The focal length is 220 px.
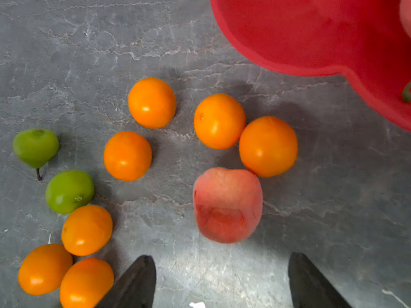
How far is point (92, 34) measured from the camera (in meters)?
0.20

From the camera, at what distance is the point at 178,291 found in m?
0.16

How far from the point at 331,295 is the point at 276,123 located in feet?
0.24

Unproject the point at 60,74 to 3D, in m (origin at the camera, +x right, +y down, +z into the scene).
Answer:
(-0.139, -0.072, 0.216)

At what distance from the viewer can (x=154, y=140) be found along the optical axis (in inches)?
6.79

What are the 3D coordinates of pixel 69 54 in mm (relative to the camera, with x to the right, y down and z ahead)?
(-130, -89, 213)

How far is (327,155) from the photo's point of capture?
0.13m

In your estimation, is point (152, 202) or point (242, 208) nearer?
point (242, 208)

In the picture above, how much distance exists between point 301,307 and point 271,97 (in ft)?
0.35

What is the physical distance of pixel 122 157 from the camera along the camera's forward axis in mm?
148

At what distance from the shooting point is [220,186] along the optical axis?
11.3cm

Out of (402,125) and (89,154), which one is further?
(89,154)

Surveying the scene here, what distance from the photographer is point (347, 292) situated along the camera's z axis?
0.394ft

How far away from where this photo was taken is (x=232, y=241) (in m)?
0.12

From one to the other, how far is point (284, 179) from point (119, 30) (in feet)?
0.59

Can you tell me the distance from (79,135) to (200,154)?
11.9 centimetres

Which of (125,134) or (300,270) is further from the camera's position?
(125,134)
